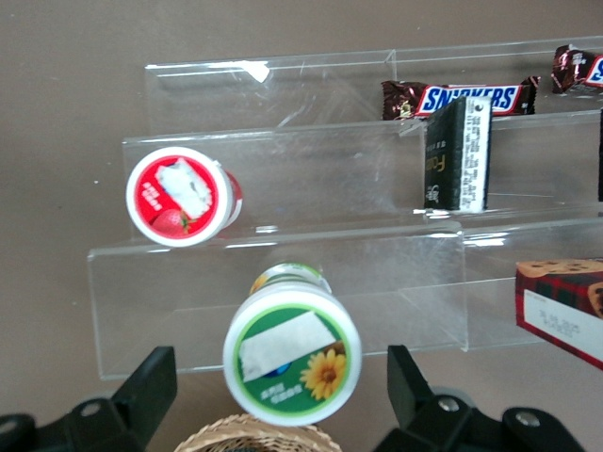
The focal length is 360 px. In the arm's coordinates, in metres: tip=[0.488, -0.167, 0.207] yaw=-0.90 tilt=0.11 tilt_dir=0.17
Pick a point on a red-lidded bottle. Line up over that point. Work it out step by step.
Red-lidded bottle: pixel (179, 196)
Spot straight below the gripper: (283, 351)
Gap right in the picture ≈ -0.054 m
Gap up in the picture ≈ 0.069 m
Picture right, in the arm's axes = (cos(yaw), sin(yaw)) = (cos(-0.90), sin(-0.90)) = (0.622, -0.783)
Picture up, in the arm's axes = (-sin(yaw), cos(yaw)) = (0.783, 0.622)
Move = gap right × picture right + gap up × picture up = -0.054 × (0.622, -0.783) + 0.069 × (0.783, 0.622) = (0.020, 0.085) m
Goal = tip + move = (0.488, -0.167) + (0.020, 0.085) = (0.508, -0.082) m
Length of the move = √(0.020² + 0.085²) = 0.087 m
Lined up already (within 0.02 m)? 0.087 ≥ 0.02, so no
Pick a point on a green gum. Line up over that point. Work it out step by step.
Green gum: pixel (292, 353)
Spot straight below the gripper: (283, 351)
Gap right in the picture ≈ 0.005 m
Gap up in the picture ≈ 0.004 m
Picture right, in the arm's axes = (cos(yaw), sin(yaw)) = (cos(-0.90), sin(-0.90)) = (0.622, -0.783)
Picture up, in the arm's axes = (-sin(yaw), cos(yaw)) = (0.783, 0.622)
Move = gap right × picture right + gap up × picture up = 0.005 × (0.622, -0.783) + 0.004 × (0.783, 0.622) = (0.006, -0.001) m
Goal = tip + move = (0.488, -0.167) + (0.006, -0.001) = (0.494, -0.168) m
Length of the move = √(0.006² + (-0.001)²) = 0.006 m
Lined up already (within 0.02 m)? 0.006 < 0.02, so yes
